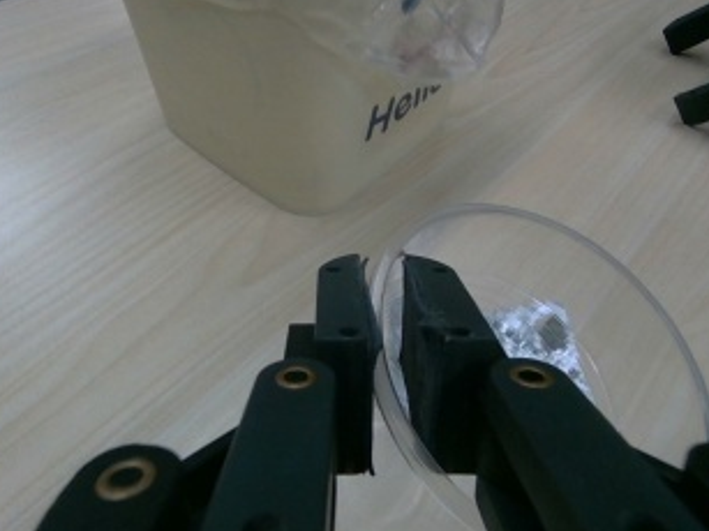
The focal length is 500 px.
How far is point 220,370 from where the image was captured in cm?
21.4

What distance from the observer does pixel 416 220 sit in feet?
0.881

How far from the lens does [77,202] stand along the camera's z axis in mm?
268

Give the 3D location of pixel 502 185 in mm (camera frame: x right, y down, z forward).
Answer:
(86, -46, 294)

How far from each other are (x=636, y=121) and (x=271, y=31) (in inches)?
10.64

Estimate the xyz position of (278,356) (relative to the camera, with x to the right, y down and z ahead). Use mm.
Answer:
(-34, 40, 220)

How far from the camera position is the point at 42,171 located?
0.281 m

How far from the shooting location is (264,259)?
25.2cm

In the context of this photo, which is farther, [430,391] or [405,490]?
[405,490]

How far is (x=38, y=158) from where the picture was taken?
0.943 ft

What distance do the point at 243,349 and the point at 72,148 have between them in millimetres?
176

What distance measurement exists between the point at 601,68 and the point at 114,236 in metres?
0.360

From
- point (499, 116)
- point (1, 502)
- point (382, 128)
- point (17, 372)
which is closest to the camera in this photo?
point (1, 502)

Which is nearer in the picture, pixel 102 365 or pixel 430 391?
pixel 430 391

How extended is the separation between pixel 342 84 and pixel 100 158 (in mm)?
166

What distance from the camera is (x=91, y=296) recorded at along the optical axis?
0.232 meters

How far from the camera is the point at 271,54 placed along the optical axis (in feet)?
0.645
